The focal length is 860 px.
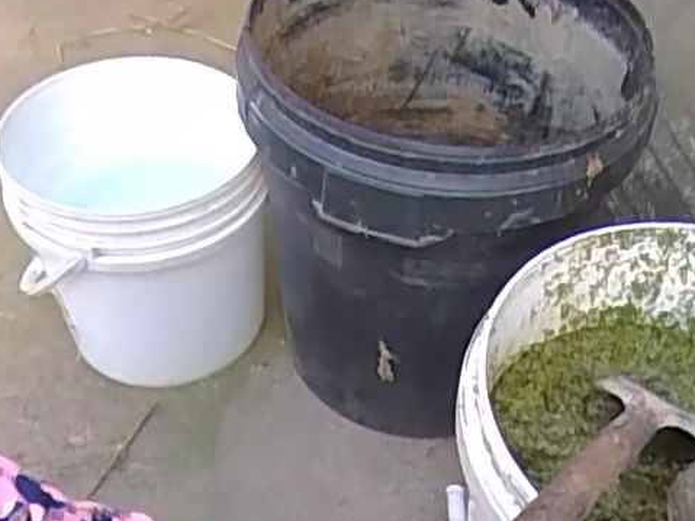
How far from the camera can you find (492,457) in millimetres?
509

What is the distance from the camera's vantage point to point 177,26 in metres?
1.445

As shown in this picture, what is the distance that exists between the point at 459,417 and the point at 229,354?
46.3 cm

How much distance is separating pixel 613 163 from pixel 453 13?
13.03 inches

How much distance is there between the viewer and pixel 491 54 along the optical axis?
0.958 metres

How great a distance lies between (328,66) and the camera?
93.5cm

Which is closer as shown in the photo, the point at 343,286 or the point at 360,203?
the point at 360,203

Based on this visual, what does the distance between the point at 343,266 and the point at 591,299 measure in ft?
0.714

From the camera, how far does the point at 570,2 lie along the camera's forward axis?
2.883 feet

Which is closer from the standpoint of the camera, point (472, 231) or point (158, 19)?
point (472, 231)

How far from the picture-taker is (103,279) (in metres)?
0.846

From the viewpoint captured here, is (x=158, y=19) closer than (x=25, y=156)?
No

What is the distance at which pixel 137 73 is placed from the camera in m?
0.924

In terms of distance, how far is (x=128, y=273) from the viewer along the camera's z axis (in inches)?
32.52

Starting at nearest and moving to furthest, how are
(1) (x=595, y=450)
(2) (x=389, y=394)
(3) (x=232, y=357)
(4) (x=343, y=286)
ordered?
1. (1) (x=595, y=450)
2. (4) (x=343, y=286)
3. (2) (x=389, y=394)
4. (3) (x=232, y=357)

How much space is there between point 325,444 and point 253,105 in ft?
1.310

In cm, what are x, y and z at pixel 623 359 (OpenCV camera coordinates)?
(22.2, 7.9, 67.4)

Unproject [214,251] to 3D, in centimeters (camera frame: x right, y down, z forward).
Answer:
(-12.3, -0.8, 80.8)

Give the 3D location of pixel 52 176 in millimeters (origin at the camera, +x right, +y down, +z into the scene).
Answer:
(-339, -97, 1030)

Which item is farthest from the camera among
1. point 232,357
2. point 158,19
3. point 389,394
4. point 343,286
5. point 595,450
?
point 158,19

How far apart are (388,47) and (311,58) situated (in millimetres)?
100

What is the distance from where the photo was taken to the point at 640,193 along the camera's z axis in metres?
1.048

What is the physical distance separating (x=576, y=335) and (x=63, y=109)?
0.622 meters
